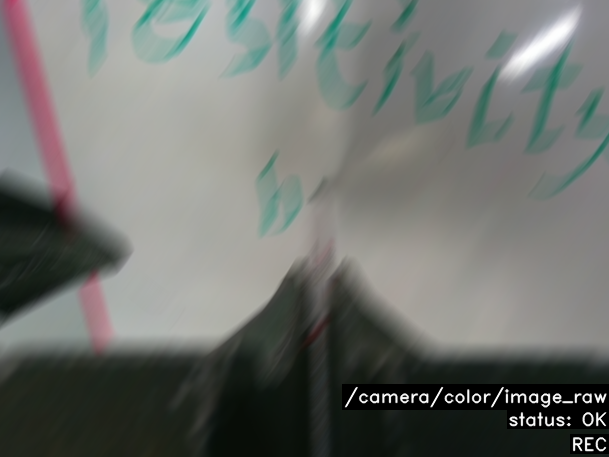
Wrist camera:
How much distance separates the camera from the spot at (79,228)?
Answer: 0.238 m.
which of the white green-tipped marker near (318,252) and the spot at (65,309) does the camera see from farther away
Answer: The spot at (65,309).
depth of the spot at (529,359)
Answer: 0.034 m.
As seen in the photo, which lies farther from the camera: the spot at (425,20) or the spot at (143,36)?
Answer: The spot at (143,36).
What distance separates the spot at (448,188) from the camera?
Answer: 0.179 m.
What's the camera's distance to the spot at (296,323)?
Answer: 0.092 m.
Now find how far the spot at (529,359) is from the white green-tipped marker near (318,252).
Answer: 0.109 m.
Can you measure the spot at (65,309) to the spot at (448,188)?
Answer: 0.318 m.
